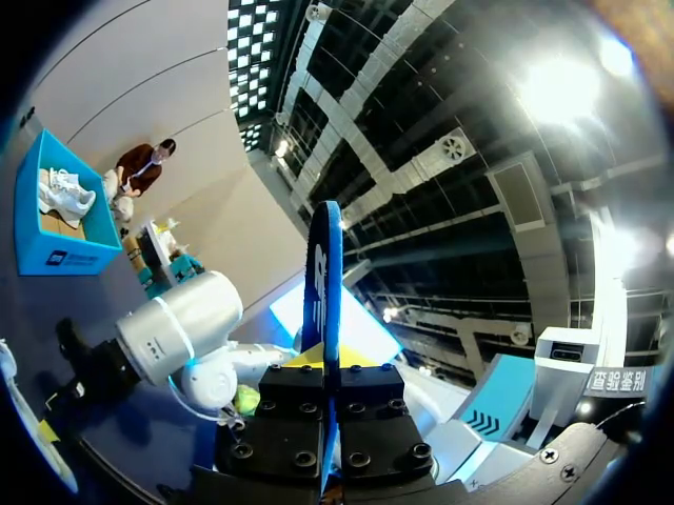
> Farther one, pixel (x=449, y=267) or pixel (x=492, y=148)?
pixel (x=449, y=267)
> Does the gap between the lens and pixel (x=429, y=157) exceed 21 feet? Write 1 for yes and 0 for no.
0
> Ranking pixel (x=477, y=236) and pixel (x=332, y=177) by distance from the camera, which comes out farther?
pixel (x=332, y=177)
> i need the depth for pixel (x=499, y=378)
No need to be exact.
around 5 feet
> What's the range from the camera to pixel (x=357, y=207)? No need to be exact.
around 24 feet
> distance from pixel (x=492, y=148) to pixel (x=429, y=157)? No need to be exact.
around 5 feet
